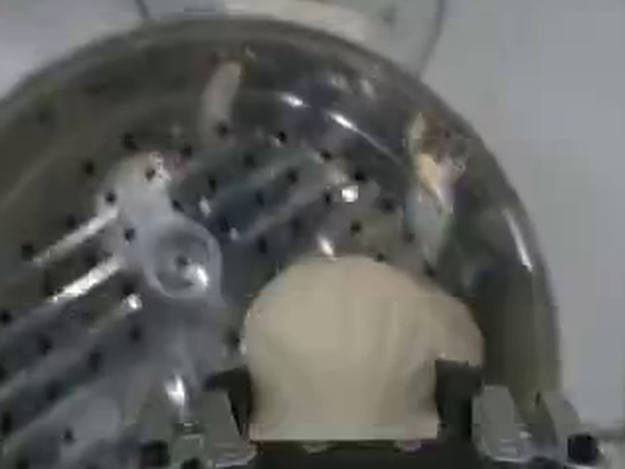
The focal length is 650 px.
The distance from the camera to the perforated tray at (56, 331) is 33 cm.
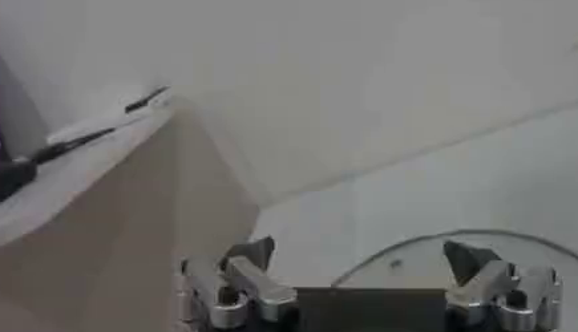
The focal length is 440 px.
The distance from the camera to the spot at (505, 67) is 58 cm.
